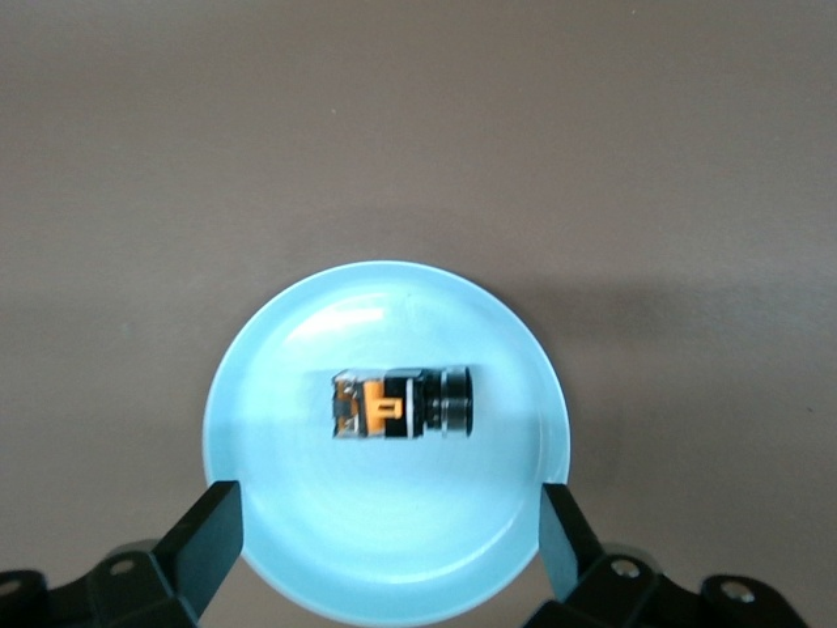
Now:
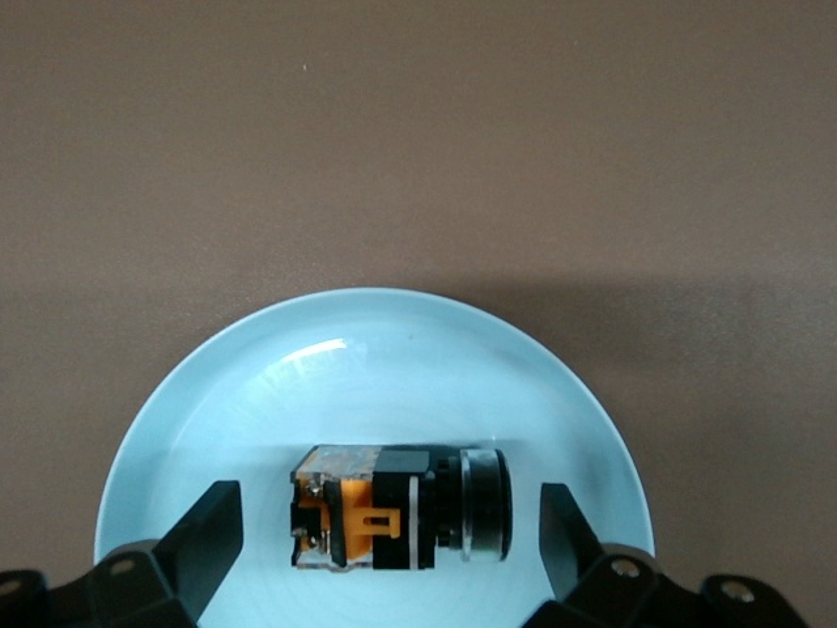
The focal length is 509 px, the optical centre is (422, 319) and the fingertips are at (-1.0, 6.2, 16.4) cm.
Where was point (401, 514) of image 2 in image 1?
[402, 402]
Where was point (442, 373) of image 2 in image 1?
[431, 319]
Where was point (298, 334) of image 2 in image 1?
[333, 293]
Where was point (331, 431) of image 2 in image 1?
[357, 359]
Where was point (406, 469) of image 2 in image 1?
[405, 375]
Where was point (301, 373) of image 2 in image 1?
[336, 320]
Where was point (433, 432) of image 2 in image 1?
[426, 360]
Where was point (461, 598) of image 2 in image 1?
[439, 458]
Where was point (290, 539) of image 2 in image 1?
[332, 421]
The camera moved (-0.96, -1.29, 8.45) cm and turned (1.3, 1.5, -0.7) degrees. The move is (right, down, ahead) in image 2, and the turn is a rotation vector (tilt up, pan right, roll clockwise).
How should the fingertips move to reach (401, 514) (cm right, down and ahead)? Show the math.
Match in image 1: (402, 402)
Lens distortion: small
Corrected for the turn = (402, 402) rotated by (-1.3, -1.5, 0.7) degrees = (387, 414)
Disparity in y = 414 - 514 = -100 px
Pixels from centre = 414 - 319 = 95 px
Depth = (focal length * move down - pixels from centre * move ahead) / disparity = (509 * (-1.29) - 95 * 8.45) / (-100) = (-656.61 - 802.75) / (-100) = -1459.36 / (-100) = 14.6 cm
Right of the camera = (x - centre x) * depth / focal length = (401 - 422) * 14.6 / 509 = -0.6 cm
Down from the camera = (y - centre y) * depth / focal length = (514 - 319) * 14.6 / 509 = 5.6 cm
From the fingertips = (right, down, depth) - fingertips = (-0.6, 5.6, 14.6) - (-1.0, 6.2, 16.4) = (0.4, -0.6, -1.8) cm
Between the fingers? yes
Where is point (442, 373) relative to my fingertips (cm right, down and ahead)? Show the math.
Match in image 1: (431, 319)
Lens distortion: small
Corrected for the turn = (431, 319) rotated by (-1.3, -1.5, 0.7) degrees = (418, 331)
Disparity in y = 331 - 373 = -42 px
Pixels from centre = 331 - 319 = 12 px
Depth = (focal length * move down - pixels from centre * move ahead) / disparity = (509 * (-1.29) - 12 * 8.45) / (-42) = (-656.61 - 101.4) / (-42) = -758.01 / (-42) = 18.0 cm
Right of the camera = (x - centre x) * depth / focal length = (442 - 422) * 18.0 / 509 = 0.7 cm
Down from the camera = (y - centre y) * depth / focal length = (373 - 319) * 18.0 / 509 = 1.9 cm
From the fingertips = (right, down, depth) - fingertips = (0.7, 1.9, 18.0) - (-1.0, 6.2, 16.4) = (1.7, -4.3, 1.6) cm
Between the fingers? no
